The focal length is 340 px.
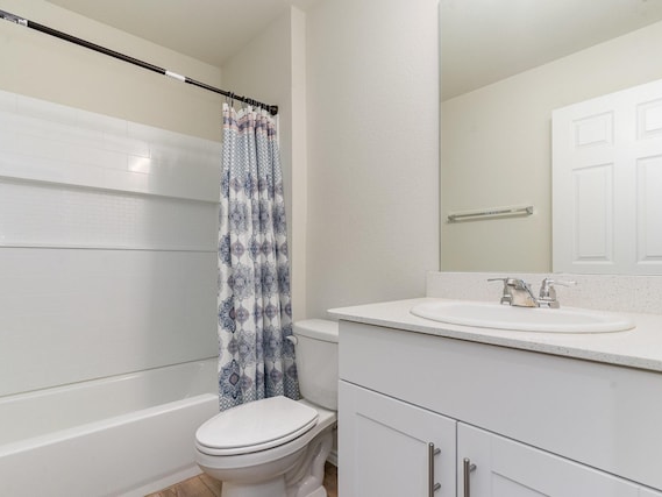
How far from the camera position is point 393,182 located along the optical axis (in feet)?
5.24

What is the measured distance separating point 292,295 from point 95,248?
120 centimetres

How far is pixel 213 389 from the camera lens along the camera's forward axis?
223 cm

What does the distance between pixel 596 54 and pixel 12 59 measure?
279 centimetres

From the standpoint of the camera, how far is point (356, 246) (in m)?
1.76

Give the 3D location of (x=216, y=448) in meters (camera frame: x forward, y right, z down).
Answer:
(1.16, -0.39, 0.68)

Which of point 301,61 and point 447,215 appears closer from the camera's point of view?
point 447,215

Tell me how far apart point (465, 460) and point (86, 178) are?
2.23 m

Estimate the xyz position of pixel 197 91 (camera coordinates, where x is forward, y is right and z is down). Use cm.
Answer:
(260, -103, -121)

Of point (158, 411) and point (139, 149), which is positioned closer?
point (158, 411)

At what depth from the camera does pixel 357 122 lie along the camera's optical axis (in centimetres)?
176

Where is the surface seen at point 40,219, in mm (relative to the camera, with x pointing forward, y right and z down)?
(1845, -1587, -158)

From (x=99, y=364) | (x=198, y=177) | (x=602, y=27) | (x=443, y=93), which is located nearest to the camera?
(x=602, y=27)

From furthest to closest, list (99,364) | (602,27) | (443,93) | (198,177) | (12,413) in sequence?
(198,177), (99,364), (12,413), (443,93), (602,27)

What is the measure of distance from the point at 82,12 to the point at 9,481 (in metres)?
2.48

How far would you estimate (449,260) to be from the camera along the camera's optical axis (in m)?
1.40

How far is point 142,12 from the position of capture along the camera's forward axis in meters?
2.08

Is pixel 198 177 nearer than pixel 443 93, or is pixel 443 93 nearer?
pixel 443 93

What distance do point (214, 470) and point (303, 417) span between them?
359 millimetres

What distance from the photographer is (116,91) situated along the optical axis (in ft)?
7.38

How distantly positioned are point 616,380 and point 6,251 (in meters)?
2.48

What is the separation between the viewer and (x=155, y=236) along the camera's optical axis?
223 cm

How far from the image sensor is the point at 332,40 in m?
1.90
